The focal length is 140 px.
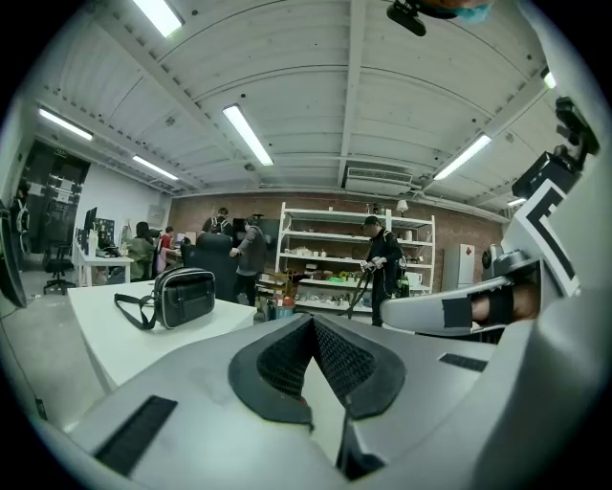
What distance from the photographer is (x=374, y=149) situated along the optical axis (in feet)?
6.593

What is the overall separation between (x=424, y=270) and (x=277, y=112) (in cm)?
392.3

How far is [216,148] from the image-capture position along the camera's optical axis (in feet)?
7.112

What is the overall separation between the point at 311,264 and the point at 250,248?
56.09 inches

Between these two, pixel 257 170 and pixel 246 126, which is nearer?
pixel 246 126

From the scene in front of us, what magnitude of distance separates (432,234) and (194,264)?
3.660 metres

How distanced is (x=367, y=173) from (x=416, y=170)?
3.322ft

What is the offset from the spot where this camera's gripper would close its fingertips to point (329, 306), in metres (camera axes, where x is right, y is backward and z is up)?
(0.364, -2.313, -1.029)

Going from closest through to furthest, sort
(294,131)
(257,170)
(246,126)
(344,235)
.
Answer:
(246,126), (294,131), (344,235), (257,170)

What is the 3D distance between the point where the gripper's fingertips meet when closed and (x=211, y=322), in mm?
533

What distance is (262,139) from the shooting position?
6.595ft

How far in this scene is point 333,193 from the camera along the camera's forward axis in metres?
3.188

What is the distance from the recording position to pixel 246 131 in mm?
1445

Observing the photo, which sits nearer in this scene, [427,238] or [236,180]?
[427,238]

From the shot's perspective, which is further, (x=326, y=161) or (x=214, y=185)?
(x=214, y=185)

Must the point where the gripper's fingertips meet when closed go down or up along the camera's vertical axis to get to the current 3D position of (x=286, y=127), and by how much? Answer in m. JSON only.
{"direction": "up", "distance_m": 1.782}

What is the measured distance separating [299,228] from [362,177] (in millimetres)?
1660

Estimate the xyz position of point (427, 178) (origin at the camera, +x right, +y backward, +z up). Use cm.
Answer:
(202.3, -190.6, 113.5)

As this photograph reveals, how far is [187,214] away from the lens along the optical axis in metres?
3.605

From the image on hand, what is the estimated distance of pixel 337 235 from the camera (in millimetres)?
2468

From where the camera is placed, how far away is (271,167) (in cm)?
288.0

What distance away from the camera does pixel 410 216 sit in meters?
2.903

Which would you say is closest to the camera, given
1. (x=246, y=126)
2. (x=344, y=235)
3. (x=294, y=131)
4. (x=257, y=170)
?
(x=246, y=126)

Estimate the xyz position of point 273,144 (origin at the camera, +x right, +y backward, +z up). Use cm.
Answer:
(-59.1, -216.5, 173.1)

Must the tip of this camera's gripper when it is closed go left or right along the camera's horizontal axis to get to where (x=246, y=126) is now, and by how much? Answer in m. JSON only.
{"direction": "left", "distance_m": 0.751}

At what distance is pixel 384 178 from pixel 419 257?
1.657 metres

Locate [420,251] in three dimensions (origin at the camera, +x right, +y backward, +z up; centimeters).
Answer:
(247.9, -274.0, -12.9)
